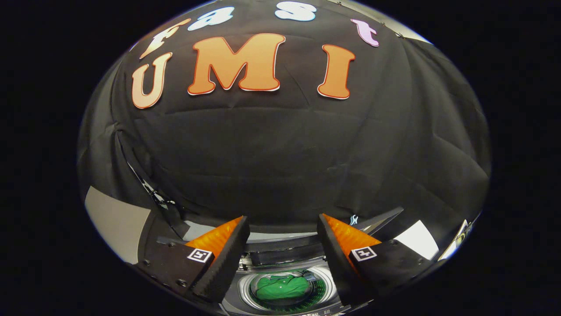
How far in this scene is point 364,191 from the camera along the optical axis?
862 mm

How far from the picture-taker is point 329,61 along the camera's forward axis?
0.436m

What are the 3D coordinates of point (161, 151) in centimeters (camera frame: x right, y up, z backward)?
(-66.6, 7.7, -57.2)

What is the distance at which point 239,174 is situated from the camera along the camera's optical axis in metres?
0.707

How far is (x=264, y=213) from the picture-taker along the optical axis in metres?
0.902

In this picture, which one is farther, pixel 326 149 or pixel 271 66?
pixel 326 149

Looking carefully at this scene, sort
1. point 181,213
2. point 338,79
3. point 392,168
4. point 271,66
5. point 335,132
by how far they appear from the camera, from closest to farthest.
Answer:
point 271,66 < point 338,79 < point 335,132 < point 392,168 < point 181,213

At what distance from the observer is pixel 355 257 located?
0.062 meters

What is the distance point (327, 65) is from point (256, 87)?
32.2 centimetres

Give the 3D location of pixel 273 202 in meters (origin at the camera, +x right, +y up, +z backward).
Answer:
(-0.061, -0.266, -0.846)

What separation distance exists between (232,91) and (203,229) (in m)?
1.213

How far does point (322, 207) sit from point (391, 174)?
559 millimetres

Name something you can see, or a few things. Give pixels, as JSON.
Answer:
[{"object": "raised lid", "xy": [280, 251]}, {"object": "washing machine", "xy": [280, 303]}]

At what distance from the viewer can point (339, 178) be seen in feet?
2.668

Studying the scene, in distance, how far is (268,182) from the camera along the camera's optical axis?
2.465 ft

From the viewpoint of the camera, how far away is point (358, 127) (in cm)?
63.8

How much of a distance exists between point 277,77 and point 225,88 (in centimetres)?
20.7

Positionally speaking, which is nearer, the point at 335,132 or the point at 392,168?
the point at 335,132
